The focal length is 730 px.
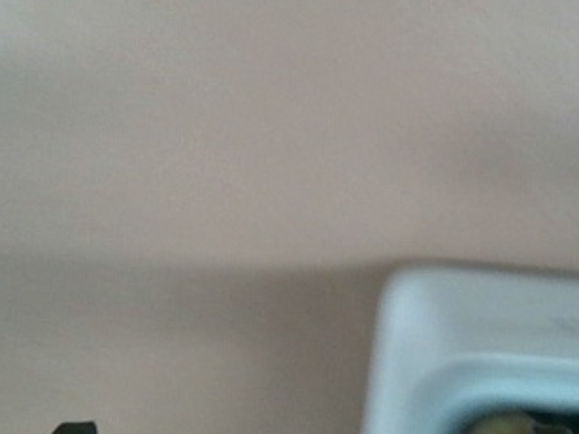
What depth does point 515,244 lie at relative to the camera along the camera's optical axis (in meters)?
0.30

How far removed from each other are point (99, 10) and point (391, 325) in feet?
0.54

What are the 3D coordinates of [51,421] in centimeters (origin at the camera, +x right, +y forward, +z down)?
(-10.0, 32.2, 8.6)

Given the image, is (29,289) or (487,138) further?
(29,289)

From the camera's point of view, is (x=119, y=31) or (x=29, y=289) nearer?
(x=119, y=31)

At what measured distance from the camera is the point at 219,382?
1.031ft

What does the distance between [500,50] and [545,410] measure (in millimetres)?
153

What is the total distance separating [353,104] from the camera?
28.8cm

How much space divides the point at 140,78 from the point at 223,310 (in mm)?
99

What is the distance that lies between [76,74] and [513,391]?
0.20 meters

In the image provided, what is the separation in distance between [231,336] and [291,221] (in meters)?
0.06

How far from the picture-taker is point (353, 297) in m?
0.30

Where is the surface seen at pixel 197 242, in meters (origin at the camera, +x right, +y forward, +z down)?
(-0.037, 0.303, 0.010)

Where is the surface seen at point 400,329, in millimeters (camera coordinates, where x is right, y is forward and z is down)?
(38, 248, 38)

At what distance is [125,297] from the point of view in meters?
0.31

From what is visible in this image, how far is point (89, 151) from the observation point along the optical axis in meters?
0.30

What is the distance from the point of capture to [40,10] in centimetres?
28.7

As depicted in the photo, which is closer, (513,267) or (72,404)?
(513,267)

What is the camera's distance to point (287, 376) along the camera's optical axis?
0.31 m

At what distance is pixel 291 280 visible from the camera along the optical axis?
0.997ft

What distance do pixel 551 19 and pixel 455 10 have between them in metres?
0.04
